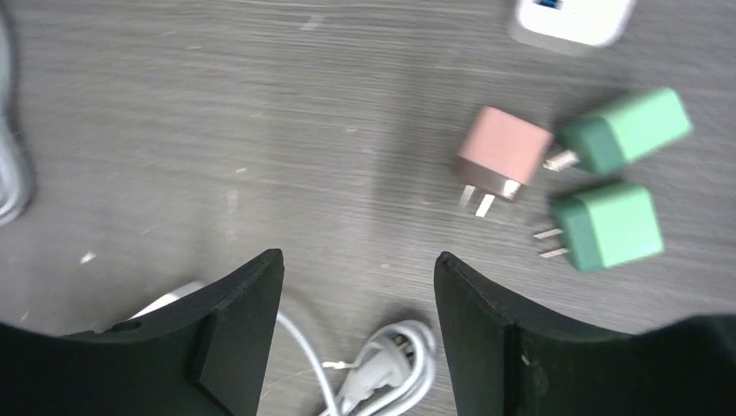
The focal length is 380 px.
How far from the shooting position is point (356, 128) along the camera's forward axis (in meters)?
0.248

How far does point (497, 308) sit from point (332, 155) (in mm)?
188

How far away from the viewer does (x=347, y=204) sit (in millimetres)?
261

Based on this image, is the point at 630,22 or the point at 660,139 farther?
the point at 630,22

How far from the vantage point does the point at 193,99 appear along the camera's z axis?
267 mm

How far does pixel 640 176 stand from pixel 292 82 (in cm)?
22.3

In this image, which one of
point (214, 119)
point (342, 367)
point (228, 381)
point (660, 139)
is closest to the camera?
point (228, 381)

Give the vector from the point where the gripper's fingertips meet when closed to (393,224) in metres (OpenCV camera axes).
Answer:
(0.024, -0.010, 0.108)

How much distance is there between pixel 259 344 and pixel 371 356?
147mm

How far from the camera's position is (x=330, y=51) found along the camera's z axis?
0.791 ft

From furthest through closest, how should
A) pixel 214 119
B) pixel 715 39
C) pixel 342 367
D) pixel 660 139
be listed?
1. pixel 342 367
2. pixel 214 119
3. pixel 715 39
4. pixel 660 139

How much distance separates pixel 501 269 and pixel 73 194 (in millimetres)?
341

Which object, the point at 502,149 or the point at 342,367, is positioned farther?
the point at 342,367

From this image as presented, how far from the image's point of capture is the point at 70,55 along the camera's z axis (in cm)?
28.0

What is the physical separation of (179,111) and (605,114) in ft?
0.886

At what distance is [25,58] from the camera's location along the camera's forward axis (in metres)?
0.288

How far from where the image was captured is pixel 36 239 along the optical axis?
0.326 meters

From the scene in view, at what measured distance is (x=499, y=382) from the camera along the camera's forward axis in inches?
3.00

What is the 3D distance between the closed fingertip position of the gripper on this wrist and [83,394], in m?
0.105

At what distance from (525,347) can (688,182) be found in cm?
22.6

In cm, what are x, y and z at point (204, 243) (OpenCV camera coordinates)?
(-12.4, 2.4, 29.2)

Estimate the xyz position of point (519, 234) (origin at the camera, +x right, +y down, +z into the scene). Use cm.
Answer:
(10.1, 1.4, 24.2)

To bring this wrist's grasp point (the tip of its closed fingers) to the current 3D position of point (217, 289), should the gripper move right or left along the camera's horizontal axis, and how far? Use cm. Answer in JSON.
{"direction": "left", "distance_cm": 3.6}

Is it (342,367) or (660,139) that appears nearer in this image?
(660,139)

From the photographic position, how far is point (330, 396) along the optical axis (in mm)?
255

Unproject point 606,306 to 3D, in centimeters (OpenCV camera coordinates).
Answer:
(15.7, 6.1, 24.0)

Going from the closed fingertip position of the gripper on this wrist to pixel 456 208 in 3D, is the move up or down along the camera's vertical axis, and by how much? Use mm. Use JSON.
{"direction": "up", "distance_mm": 21}
